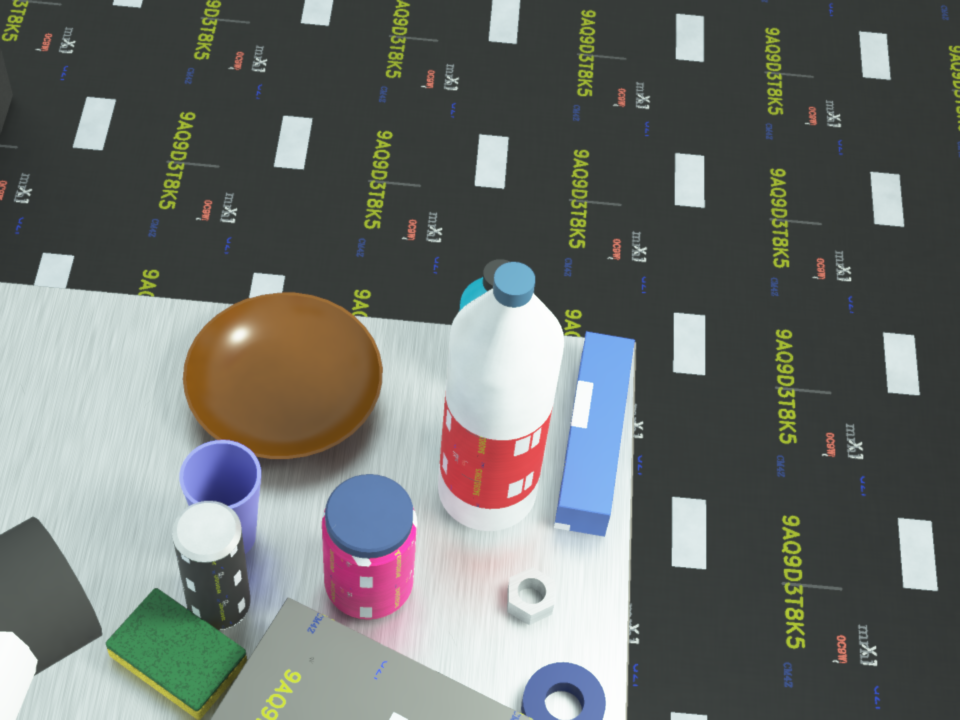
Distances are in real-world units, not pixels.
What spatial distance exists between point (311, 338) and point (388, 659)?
349mm

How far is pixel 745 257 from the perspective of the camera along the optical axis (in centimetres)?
271.1

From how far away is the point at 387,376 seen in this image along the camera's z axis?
4.933ft

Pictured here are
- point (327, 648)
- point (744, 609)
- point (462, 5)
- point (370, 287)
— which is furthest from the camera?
point (462, 5)

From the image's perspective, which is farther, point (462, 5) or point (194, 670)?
point (462, 5)

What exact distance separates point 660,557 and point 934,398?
1.777 feet

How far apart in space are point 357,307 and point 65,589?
167.1 centimetres

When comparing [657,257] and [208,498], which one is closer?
[208,498]

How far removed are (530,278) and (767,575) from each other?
131.3cm

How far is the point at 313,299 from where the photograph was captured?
4.947ft

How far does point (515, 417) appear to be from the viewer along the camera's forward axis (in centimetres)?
126.6

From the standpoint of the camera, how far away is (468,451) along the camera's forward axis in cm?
132.0

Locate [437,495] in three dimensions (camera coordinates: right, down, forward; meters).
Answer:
(-0.038, 0.120, 1.437)

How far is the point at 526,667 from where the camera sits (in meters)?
1.352

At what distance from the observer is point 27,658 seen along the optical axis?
945 millimetres

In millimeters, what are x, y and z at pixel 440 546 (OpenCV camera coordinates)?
(-34, 162, 1410)

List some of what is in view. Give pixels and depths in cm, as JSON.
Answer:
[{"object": "nut", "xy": [535, 583], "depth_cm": 138.3}, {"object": "box", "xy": [595, 435], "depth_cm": 143.4}]

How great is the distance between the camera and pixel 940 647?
7.672ft
